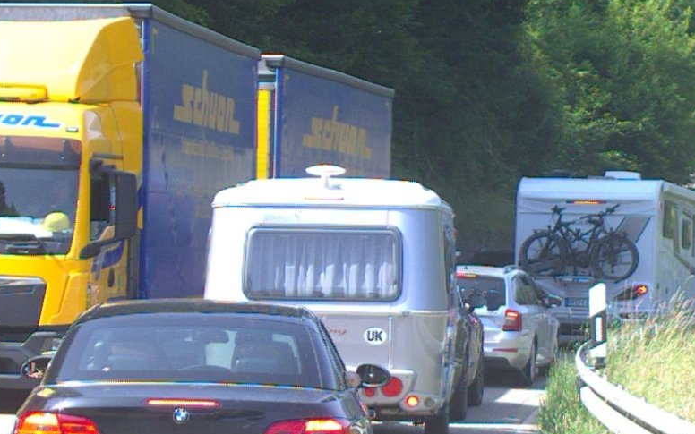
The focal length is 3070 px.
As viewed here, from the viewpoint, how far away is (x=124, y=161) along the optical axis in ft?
97.2

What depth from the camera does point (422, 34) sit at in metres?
61.9

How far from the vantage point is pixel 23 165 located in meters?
29.5

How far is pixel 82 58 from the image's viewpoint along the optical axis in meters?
30.7

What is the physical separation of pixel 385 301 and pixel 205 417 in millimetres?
10612

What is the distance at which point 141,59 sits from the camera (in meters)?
31.1

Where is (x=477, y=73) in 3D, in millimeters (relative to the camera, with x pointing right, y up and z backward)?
(3102, 3388, -73633)

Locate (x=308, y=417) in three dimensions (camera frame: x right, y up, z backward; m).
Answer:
(-0.17, -0.89, -13.70)

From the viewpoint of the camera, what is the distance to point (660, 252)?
1882 inches

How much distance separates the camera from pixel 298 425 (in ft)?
44.9

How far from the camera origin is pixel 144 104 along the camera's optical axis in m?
31.3

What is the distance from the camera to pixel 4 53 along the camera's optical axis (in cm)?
3091

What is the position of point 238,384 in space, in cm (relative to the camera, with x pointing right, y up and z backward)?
(-49, -75, -1389)
